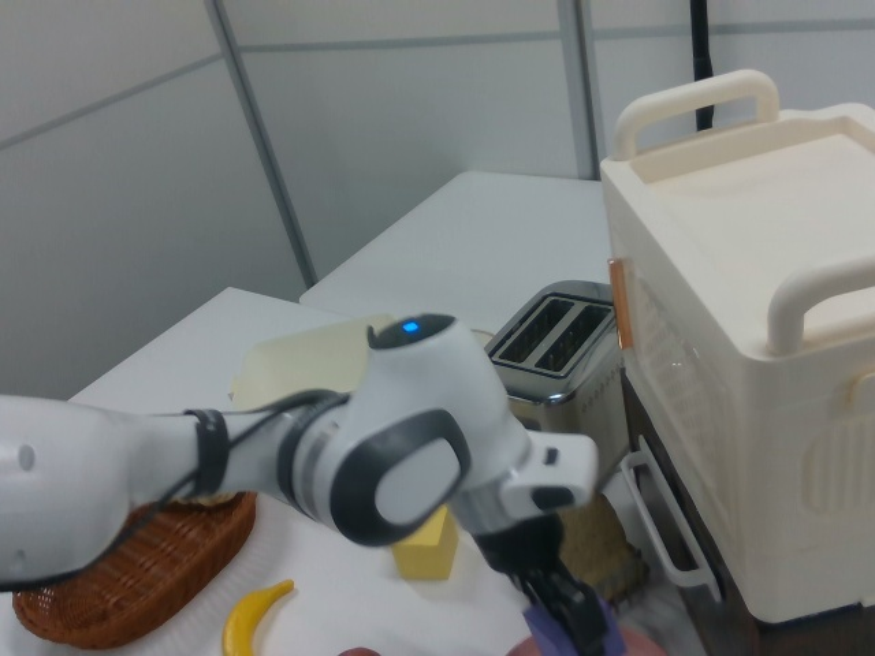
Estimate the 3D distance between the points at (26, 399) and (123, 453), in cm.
6.2
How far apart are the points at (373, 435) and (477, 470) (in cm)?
9.9
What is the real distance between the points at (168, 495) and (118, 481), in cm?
12.9
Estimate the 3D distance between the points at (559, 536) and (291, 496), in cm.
22.7
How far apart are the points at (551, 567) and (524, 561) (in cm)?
2.6
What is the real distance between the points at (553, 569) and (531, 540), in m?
0.037
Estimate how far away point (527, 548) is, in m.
0.674
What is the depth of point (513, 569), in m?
0.685
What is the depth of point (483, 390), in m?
0.622
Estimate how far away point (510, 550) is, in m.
0.675
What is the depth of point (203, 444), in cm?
61.7
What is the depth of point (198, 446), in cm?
61.4
